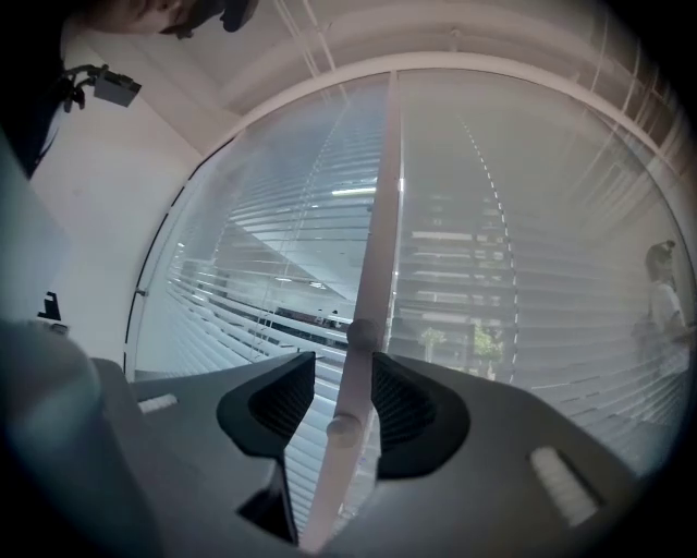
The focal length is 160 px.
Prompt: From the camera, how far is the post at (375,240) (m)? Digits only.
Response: 0.187

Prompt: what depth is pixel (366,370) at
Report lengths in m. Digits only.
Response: 0.137

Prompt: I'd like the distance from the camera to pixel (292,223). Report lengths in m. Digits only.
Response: 0.288

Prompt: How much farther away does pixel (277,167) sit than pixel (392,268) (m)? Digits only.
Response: 0.242

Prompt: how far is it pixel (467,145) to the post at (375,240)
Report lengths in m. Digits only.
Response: 0.255

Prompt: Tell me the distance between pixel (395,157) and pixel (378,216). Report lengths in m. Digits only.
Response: 0.125

